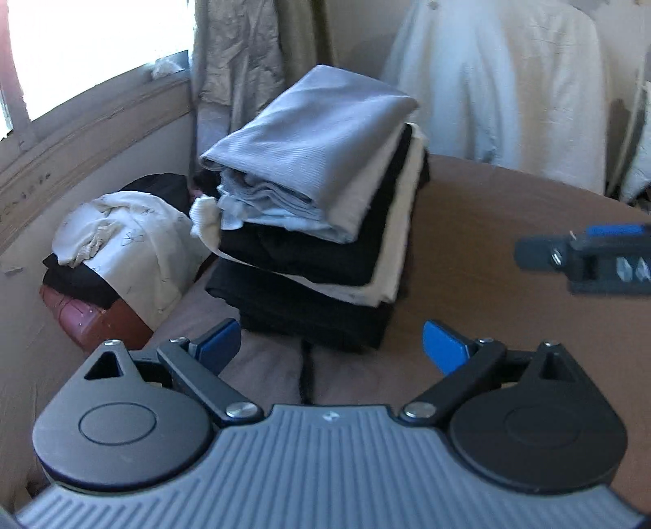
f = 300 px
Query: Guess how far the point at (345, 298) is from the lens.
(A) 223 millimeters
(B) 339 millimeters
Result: B
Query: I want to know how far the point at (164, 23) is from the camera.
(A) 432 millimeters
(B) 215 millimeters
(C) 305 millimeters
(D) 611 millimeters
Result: D
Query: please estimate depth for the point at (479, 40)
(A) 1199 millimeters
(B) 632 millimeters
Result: B
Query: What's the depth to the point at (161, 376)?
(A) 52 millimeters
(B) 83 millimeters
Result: B
